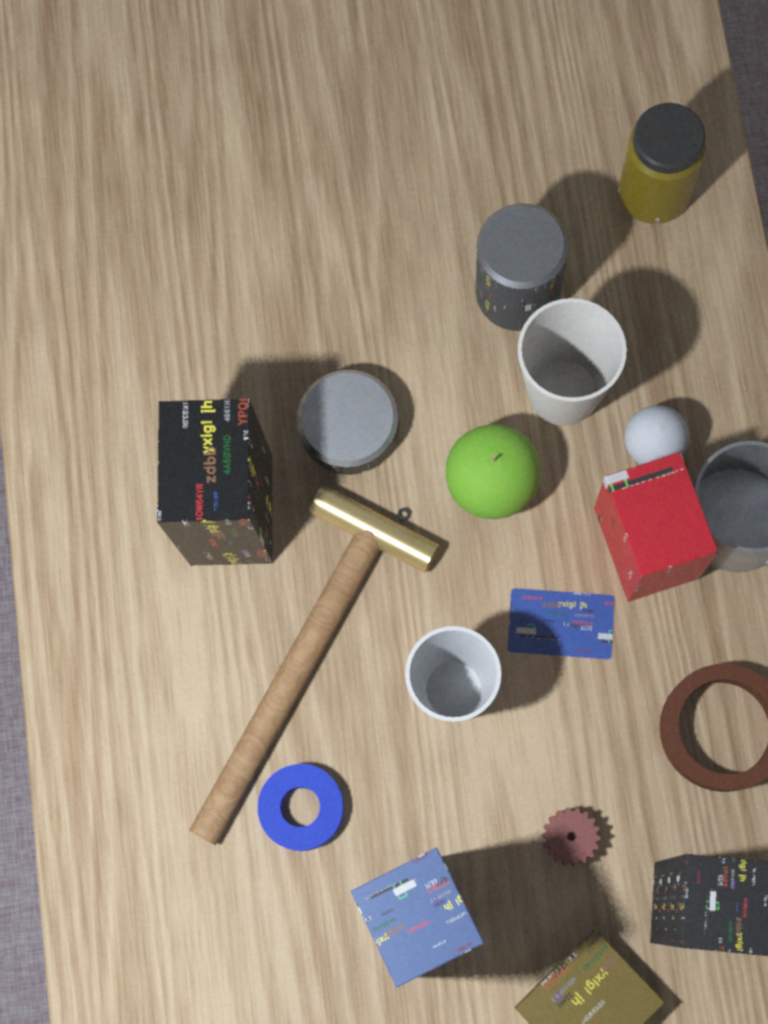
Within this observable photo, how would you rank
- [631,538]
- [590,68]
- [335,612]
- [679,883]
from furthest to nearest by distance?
1. [590,68]
2. [335,612]
3. [631,538]
4. [679,883]

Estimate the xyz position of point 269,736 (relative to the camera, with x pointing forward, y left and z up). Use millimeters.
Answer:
(1364, 93, -182)

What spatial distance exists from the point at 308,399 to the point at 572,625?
0.951 feet

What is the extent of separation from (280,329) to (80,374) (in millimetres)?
178

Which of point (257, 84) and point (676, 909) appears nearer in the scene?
point (676, 909)

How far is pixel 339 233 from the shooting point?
4.875 feet

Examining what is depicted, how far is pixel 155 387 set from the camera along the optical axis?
4.790ft

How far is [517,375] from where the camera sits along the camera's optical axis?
1.448 meters

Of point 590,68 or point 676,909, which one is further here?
point 590,68

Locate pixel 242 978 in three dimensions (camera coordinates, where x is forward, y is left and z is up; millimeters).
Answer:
(1342, 113, -372)

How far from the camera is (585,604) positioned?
139.9 cm

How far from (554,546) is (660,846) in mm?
259

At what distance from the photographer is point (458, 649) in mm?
1351

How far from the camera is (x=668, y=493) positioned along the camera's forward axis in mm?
1306

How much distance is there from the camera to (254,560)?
1.405 m

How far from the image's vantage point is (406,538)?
1392 millimetres

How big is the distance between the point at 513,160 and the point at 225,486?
43.9cm
